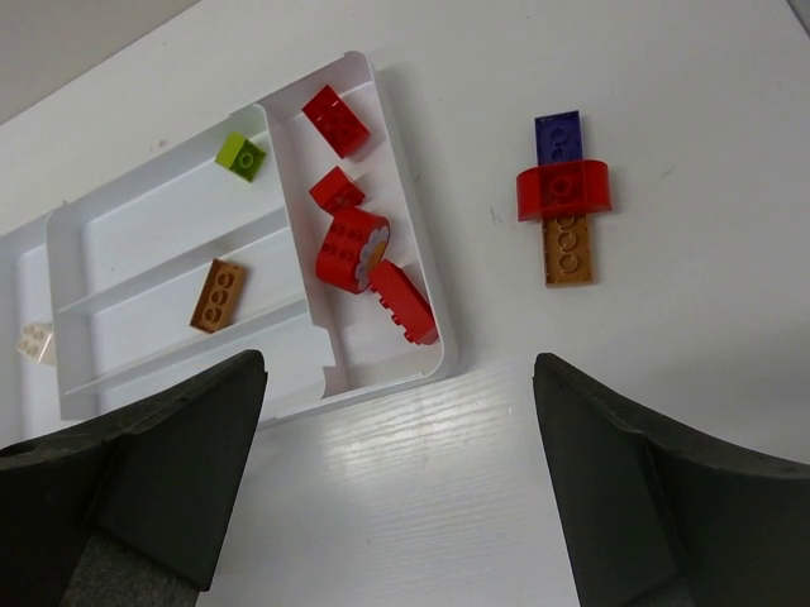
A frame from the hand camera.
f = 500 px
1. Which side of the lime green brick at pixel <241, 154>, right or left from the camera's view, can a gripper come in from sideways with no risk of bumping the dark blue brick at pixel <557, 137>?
left
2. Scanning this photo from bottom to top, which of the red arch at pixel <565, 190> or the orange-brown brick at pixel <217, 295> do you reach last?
the red arch
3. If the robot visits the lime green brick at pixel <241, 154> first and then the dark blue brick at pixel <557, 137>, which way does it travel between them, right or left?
right
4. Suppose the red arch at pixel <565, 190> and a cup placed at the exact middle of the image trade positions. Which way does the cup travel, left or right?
right
